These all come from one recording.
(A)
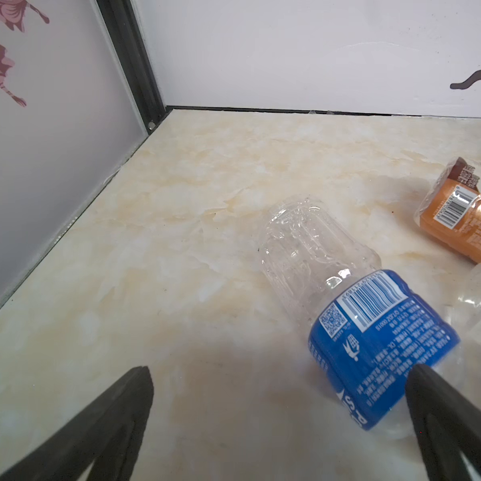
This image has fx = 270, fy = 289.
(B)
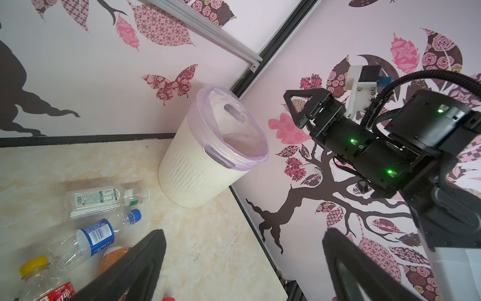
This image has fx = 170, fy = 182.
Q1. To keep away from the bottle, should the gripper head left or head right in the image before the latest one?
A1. Left

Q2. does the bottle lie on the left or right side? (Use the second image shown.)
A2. Left

